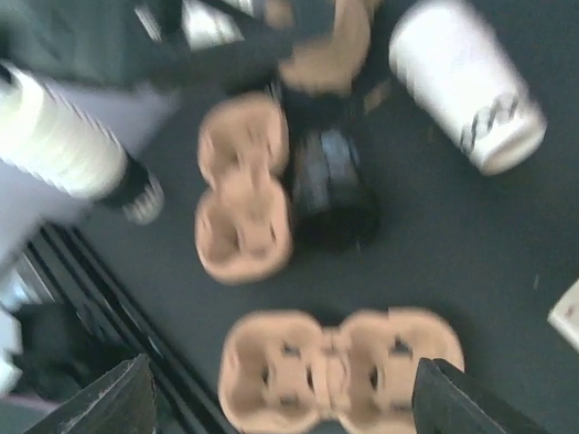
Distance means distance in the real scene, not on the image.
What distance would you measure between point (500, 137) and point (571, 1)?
0.228 metres

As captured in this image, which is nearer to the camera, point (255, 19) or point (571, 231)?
point (255, 19)

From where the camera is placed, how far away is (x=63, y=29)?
150 mm

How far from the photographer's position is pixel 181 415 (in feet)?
1.463

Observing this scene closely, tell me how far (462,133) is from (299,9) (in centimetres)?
30.3

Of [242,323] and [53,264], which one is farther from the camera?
[53,264]

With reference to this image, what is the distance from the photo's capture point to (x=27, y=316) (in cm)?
38.7

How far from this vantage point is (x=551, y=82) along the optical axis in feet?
1.487

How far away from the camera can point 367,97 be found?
53.4 cm

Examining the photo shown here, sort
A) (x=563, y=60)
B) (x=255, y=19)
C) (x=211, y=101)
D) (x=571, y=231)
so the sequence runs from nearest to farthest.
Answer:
(x=255, y=19)
(x=571, y=231)
(x=563, y=60)
(x=211, y=101)

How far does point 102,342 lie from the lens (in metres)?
0.469

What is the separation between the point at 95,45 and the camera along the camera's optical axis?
14.7 cm

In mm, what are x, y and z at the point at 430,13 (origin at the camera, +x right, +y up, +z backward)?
(140, 202, -438)

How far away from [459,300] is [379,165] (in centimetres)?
17.0

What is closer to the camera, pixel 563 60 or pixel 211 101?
pixel 563 60

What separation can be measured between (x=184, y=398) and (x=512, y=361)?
32.1cm

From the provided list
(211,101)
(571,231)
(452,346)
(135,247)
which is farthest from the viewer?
(211,101)

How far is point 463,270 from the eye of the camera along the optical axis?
0.405 metres

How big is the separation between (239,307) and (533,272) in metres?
0.289

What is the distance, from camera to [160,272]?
21.25 inches

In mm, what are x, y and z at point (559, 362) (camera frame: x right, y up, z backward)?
(216, -117, -347)

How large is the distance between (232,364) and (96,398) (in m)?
0.354

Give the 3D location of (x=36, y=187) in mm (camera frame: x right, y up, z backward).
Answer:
(-392, 45, -651)
